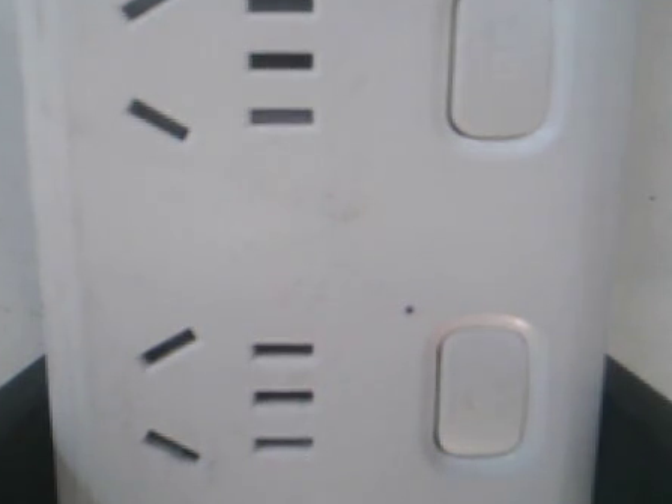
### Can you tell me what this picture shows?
It shows a close-up of a pale power strip or socket panel with slotted outlets and rounded switches.

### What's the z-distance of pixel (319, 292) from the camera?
I'd say 0.074 metres.

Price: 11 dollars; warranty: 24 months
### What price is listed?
The listed price is 11 dollars.

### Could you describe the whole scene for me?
A pale socket panel fills most of the view, with two groups of dark slots on the left and a rounded button beside each group on the right. There is a small dark dot on its surface between the groups. Behind it is a light surface, with dark shapes at the lower left and right edges.

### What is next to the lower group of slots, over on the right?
A rounded rectangular button

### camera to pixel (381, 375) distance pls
Pixel (381, 375) sits about 0.078 metres away.

